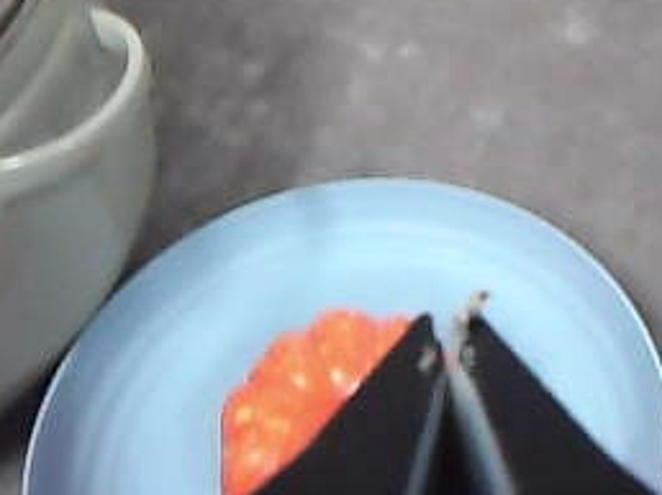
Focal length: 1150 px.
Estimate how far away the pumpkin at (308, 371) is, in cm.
32.9
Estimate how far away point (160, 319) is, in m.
0.410
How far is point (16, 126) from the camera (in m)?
0.336
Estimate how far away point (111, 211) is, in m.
0.386
